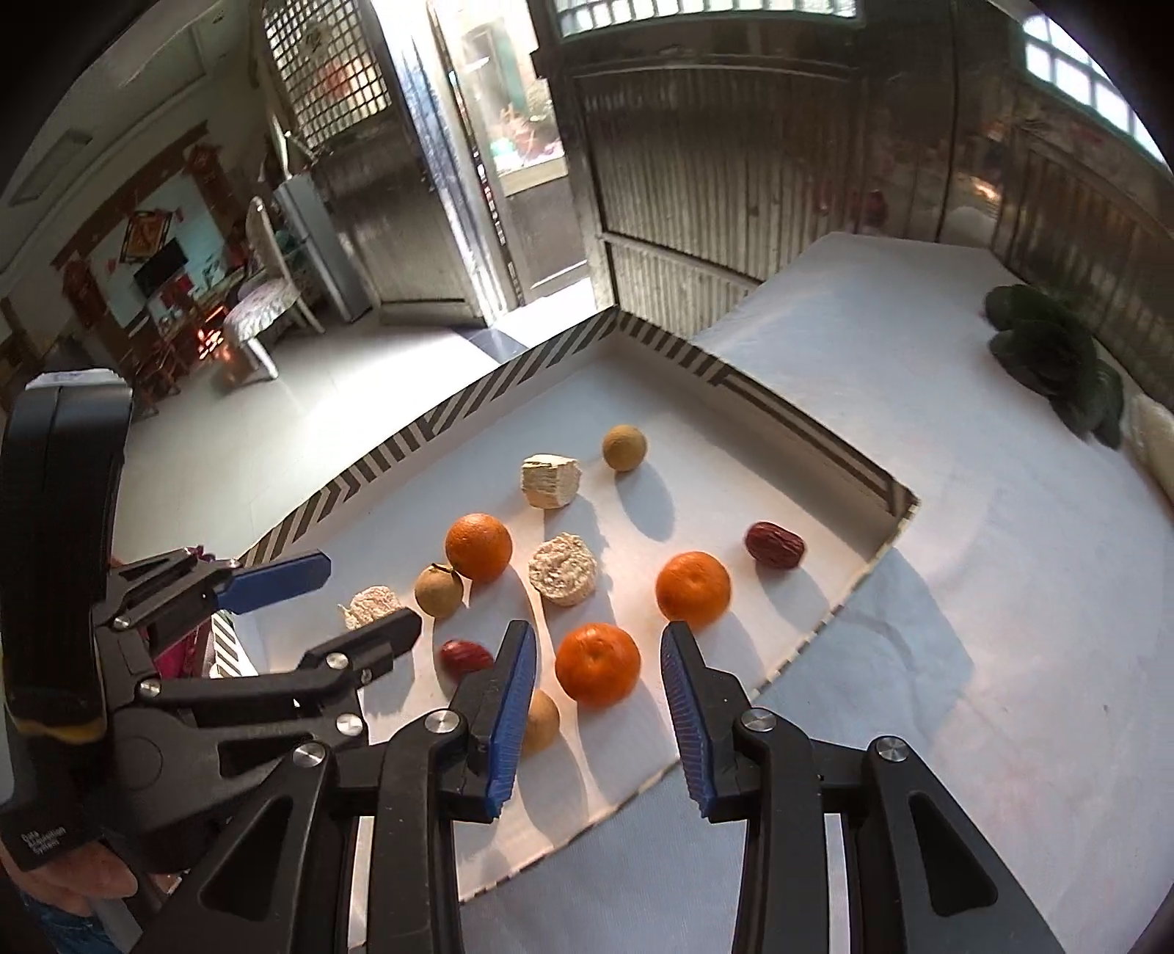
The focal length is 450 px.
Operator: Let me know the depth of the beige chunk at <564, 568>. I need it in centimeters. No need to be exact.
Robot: roughly 20cm
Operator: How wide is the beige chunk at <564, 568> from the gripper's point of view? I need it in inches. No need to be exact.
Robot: roughly 1in
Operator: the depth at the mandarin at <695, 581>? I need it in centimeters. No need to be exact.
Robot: roughly 17cm
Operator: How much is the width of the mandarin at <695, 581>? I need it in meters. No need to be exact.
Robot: roughly 0.03m
